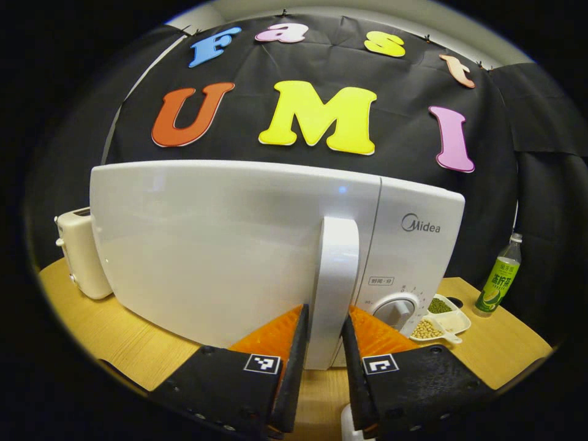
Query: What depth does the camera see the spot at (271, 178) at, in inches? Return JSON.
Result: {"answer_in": 4.8}
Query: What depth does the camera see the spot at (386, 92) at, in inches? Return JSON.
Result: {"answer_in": 18.7}
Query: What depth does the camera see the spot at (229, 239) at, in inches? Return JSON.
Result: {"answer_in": 5.3}
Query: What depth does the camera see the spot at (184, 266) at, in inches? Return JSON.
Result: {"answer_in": 5.9}
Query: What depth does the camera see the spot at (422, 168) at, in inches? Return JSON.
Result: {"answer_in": 18.9}
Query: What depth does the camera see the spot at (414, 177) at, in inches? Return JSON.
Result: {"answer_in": 19.1}
